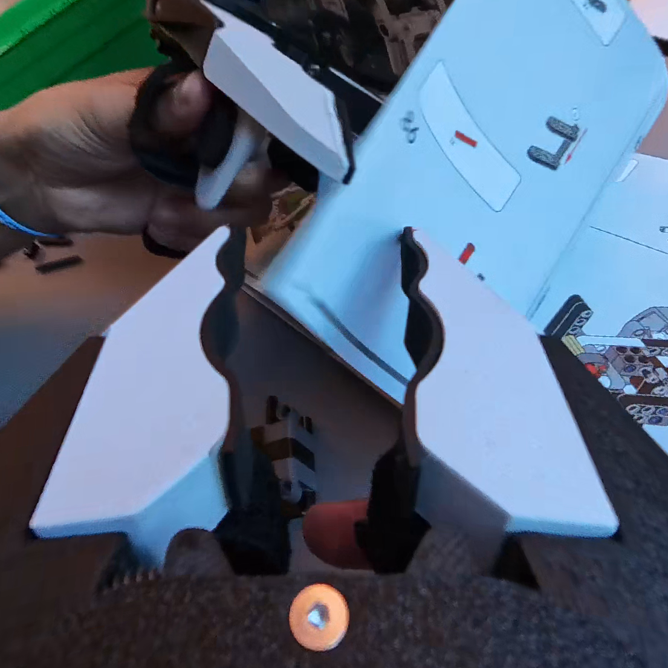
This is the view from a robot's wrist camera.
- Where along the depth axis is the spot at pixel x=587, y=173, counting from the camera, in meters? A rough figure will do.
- 0.17 meters from the camera.
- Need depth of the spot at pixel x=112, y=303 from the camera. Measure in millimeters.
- About 332 millimeters from the camera.
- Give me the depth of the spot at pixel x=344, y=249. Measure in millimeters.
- Maybe 132 millimeters.
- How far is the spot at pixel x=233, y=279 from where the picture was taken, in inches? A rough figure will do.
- Approximately 5 inches.
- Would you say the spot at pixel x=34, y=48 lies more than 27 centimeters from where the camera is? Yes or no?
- yes
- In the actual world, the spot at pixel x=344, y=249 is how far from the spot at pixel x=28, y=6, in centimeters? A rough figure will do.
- Straight line: 74 centimeters.
